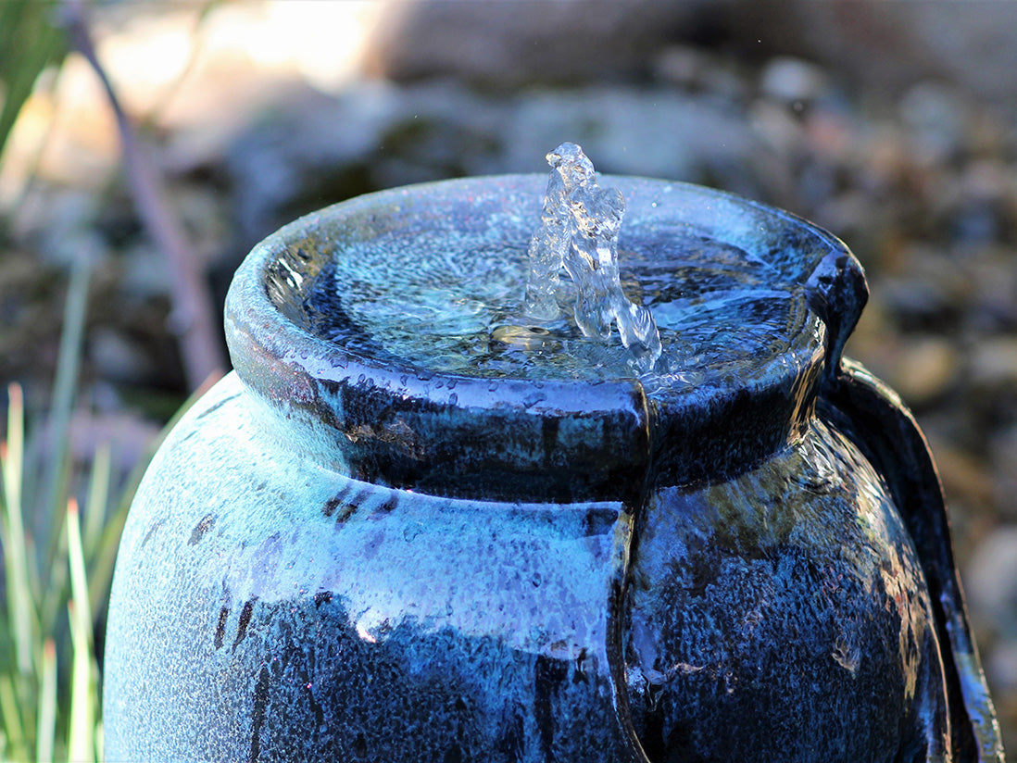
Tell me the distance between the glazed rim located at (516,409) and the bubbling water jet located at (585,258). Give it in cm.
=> 9.7 cm
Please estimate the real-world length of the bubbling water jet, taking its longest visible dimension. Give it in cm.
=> 9.6 cm
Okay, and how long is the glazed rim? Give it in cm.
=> 21.8 cm
